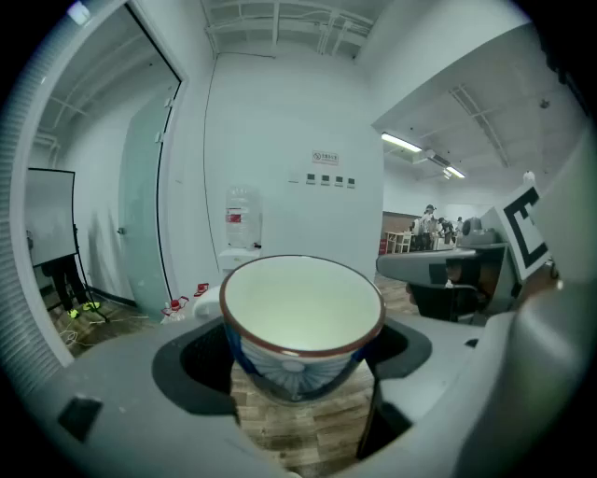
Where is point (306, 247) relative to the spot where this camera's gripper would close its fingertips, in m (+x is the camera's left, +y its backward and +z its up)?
(-0.060, -1.195, -0.031)

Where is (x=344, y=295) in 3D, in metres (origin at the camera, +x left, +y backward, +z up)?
(-0.029, -0.085, -0.037)

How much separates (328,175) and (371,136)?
73.6 cm

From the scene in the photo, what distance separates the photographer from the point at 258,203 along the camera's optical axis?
3.301 ft

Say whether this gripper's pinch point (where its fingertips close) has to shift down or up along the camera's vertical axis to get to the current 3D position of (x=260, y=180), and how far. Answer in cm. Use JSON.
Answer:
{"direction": "up", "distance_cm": 55.1}

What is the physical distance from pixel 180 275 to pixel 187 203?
637 mm

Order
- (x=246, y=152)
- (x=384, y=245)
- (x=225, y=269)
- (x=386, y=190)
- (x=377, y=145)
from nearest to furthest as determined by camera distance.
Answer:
(x=225, y=269) < (x=246, y=152) < (x=377, y=145) < (x=386, y=190) < (x=384, y=245)

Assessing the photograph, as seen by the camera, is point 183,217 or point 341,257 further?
point 341,257

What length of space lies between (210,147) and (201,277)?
46.95 inches

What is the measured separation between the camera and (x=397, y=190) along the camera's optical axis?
3812mm

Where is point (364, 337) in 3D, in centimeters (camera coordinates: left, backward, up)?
(-3.3, -5.9, -5.0)

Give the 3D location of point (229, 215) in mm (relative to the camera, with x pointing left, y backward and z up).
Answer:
(484, -921, 166)

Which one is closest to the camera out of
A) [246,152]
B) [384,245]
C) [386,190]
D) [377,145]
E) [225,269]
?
[225,269]

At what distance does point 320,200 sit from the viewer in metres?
1.25

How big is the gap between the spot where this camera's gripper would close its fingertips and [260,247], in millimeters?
1106

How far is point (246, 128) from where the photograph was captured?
3.331 ft

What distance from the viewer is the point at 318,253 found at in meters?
1.34

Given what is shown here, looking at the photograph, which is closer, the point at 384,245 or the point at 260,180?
the point at 260,180

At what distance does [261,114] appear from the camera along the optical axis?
3.321 feet

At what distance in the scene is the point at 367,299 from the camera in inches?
3.15

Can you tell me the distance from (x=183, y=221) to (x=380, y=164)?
79.81 inches

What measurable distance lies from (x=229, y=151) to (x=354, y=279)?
137.5 cm

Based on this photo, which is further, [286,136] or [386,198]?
[386,198]

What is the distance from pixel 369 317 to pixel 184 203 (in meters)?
1.46

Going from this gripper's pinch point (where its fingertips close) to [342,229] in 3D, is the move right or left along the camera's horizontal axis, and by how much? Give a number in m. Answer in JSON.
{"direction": "right", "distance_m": 0.421}

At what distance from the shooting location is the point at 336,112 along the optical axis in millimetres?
1125

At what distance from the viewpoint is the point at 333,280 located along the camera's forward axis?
0.09 meters
